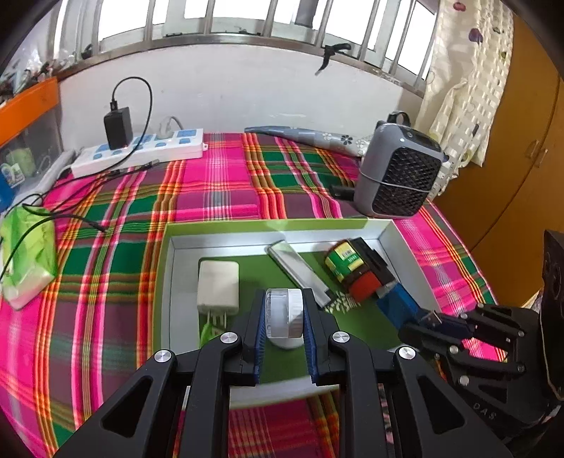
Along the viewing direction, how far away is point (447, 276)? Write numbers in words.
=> Two hundred thirty-eight millimetres
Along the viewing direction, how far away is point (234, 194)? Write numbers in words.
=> Two hundred fifty-six millimetres
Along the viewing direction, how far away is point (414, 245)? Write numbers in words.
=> Two hundred sixty-six millimetres
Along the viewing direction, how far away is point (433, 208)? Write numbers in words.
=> Three hundred fifty-nine millimetres
